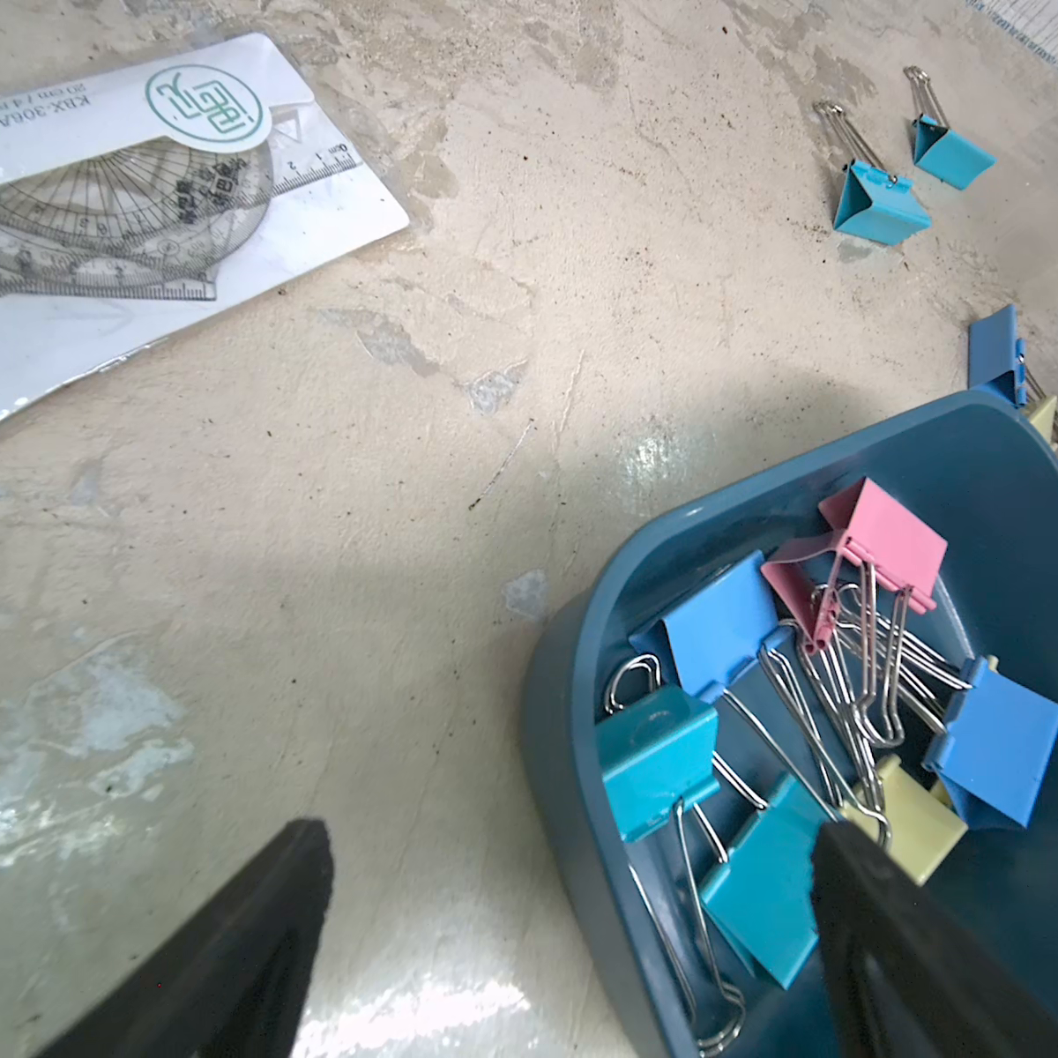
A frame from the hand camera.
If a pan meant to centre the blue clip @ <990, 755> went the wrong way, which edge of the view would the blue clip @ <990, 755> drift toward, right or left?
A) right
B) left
A

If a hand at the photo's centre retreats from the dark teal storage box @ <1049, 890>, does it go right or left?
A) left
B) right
A

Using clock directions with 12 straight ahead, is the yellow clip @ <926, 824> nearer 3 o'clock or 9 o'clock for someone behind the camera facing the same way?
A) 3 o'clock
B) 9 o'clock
A

